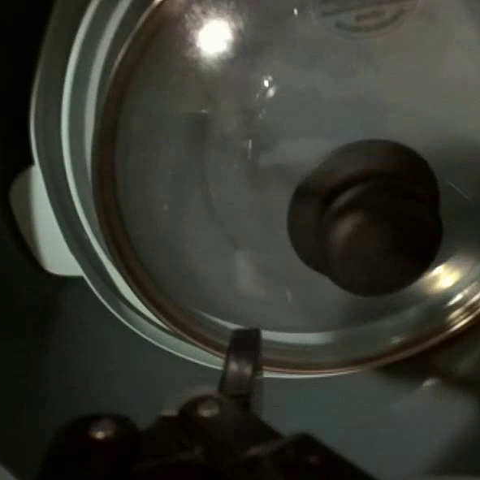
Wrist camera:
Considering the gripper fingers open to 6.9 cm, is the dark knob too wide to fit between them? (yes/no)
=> no
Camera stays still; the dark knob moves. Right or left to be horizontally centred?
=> left
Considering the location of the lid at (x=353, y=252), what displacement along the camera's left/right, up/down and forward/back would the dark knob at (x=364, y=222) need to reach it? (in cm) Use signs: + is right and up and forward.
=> [-0.3, -0.9, 0.4]
